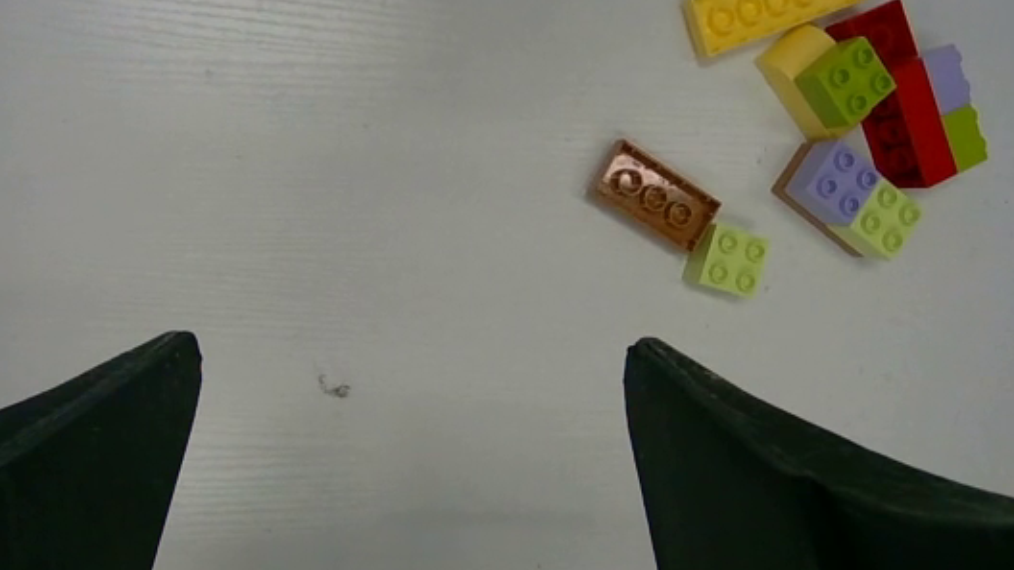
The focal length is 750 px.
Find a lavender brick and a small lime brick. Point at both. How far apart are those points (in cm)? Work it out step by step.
Lavender brick: pixel (832, 177), depth: about 36.5 cm
Small lime brick: pixel (726, 258), depth: about 37.5 cm
Gap in the image plane: about 6.2 cm
Depth gap = 37.5 - 36.5 = 1.0 cm
Distance = sqrt(gap in the image plane^2 + depth gap^2) = sqrt(6.2^2 + 1.0^2) = 6.3 cm
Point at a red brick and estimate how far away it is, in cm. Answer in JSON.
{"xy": [893, 100], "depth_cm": 37.3}
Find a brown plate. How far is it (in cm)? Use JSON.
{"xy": [655, 192], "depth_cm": 37.8}
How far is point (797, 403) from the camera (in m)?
0.408
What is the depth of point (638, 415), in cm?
13.7
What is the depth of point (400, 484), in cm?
37.6
